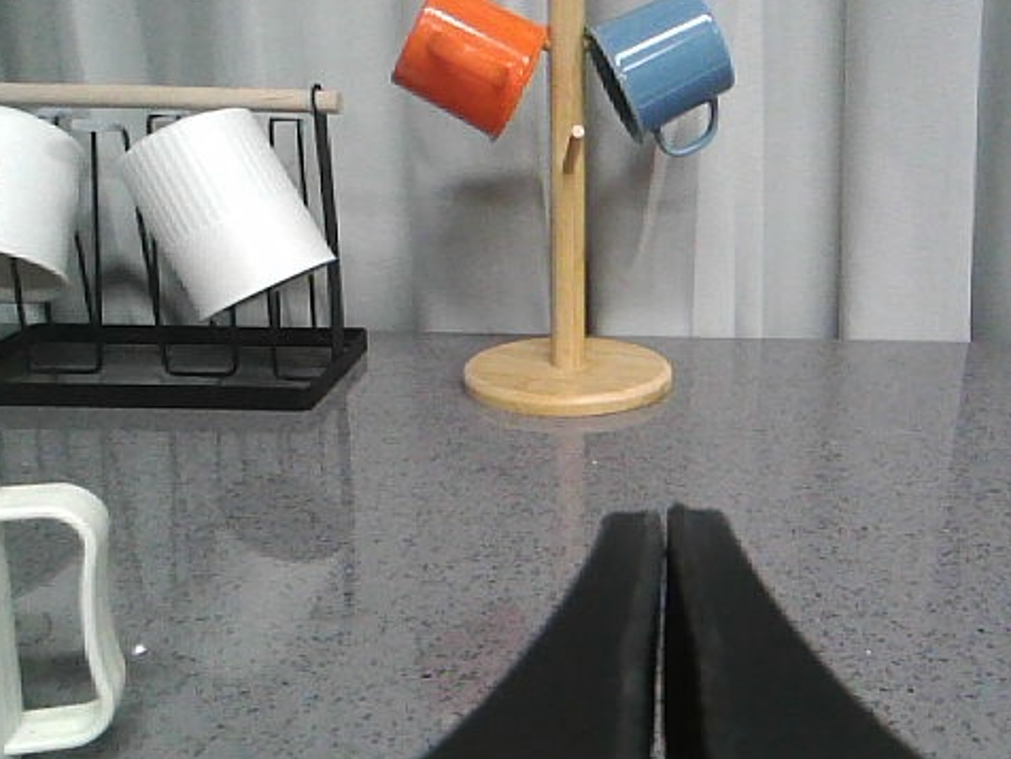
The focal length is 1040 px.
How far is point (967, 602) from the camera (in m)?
0.419
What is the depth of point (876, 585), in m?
0.428
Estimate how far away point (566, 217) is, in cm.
64.9
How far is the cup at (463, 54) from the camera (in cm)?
57.4
